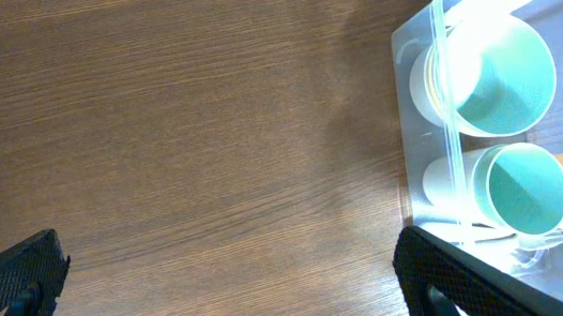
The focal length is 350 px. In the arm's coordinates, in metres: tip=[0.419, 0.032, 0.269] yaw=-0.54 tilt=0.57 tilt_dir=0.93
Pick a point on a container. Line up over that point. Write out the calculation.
Container: pixel (535, 0)
Spot straight below the gripper: (215, 184)
Offset right in the image: about 0.311 m
Offset up in the image: about 0.187 m
Image right, in the arm's axes = (cos(yaw), sin(yaw)) = (cos(-0.54), sin(-0.54)) = (0.858, -0.514)
Image up, in the arm's axes = (-sin(yaw), cos(yaw)) = (0.514, 0.858)
Move = offset right * image right + offset up * image up = 0.311 * (0.858, -0.514) + 0.187 * (0.514, 0.858) = (0.363, 0.001) m
New position = tip + move = (0.419, 0.032) + (0.363, 0.001) = (0.782, 0.033) m
Length of the move = sqrt(0.363^2 + 0.001^2) = 0.363 m
Already lined up (within 0.02 m)? 0.363 >= 0.02, so no
